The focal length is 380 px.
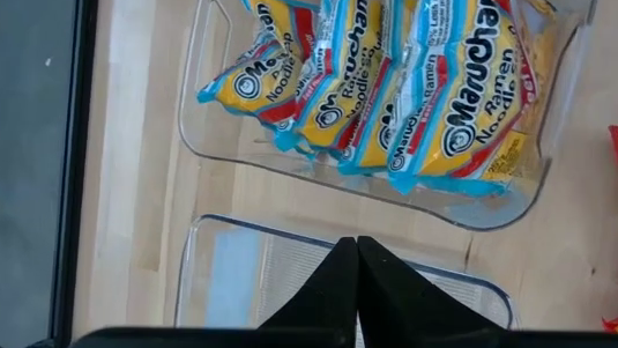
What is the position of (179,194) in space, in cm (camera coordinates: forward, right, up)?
(43.4, -14.9, -2.4)

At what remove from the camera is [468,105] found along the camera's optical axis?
20.6 cm

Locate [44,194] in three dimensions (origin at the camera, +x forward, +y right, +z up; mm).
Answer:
(1909, -1339, -106)

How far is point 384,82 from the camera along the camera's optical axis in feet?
0.836

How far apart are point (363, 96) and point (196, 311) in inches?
12.27

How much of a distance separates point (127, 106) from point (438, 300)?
485mm

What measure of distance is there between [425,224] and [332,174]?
0.097m

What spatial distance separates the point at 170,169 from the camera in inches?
17.34

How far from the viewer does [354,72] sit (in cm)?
25.7

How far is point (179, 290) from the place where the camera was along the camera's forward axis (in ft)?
1.425

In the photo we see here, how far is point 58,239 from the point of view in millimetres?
496

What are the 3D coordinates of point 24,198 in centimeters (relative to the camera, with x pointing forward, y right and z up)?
(198.2, -149.4, -12.8)

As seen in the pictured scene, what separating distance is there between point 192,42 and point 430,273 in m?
0.350

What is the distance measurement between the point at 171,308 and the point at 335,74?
0.345 metres

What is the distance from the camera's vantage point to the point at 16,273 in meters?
2.013

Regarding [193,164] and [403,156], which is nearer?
[403,156]

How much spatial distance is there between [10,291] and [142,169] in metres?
2.215

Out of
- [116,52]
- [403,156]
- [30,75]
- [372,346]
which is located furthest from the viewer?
[30,75]

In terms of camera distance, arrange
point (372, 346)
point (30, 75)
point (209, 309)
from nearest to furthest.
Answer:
1. point (372, 346)
2. point (209, 309)
3. point (30, 75)

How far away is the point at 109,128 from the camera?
19.01 inches

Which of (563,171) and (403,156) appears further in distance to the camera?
(563,171)

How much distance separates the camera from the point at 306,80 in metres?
0.256

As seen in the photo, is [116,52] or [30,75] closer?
[116,52]
